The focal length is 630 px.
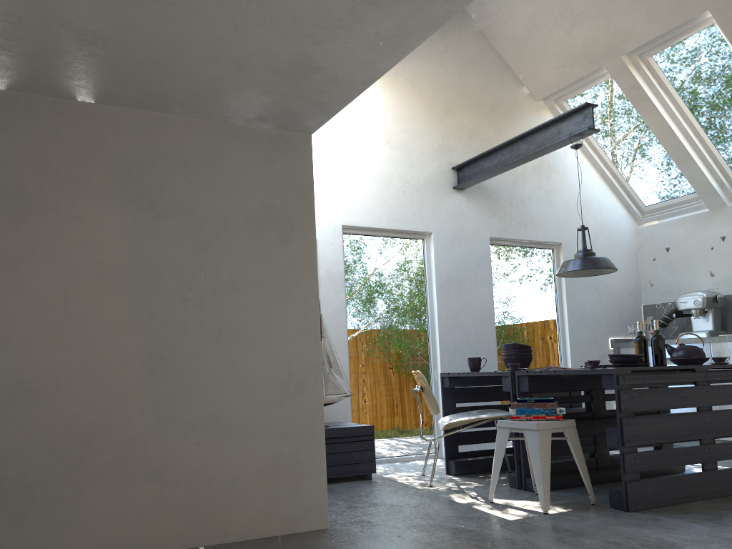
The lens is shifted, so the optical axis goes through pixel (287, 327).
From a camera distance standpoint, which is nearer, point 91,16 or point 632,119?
point 91,16

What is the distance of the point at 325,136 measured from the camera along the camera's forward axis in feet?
18.3

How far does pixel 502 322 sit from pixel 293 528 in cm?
393

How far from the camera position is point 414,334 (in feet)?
19.3

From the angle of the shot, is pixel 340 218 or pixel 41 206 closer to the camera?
pixel 41 206

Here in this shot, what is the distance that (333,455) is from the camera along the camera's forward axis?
4623 millimetres

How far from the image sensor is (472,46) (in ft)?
20.9

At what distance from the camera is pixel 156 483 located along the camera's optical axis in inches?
116

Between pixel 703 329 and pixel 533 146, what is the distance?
2.75 meters

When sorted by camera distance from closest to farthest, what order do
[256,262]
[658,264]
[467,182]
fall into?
[256,262] < [467,182] < [658,264]

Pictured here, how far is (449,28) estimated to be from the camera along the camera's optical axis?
6.26 metres

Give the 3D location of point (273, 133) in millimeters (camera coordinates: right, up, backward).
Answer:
(-71, 1043, -3353)

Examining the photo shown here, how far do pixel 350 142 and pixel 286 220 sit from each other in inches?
104

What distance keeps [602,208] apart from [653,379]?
3.95 metres

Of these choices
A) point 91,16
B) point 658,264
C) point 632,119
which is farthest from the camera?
point 658,264

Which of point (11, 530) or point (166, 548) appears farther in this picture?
point (166, 548)

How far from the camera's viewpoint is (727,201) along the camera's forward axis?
622cm

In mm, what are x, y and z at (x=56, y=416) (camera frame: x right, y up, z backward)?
(-1043, -395, -2791)

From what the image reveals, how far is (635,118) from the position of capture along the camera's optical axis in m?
6.32

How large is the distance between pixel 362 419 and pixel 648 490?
8.11ft

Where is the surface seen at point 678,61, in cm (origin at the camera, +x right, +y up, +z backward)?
(354, 241, -564)

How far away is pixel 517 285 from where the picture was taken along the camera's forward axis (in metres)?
6.43

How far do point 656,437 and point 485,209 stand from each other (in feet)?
10.6
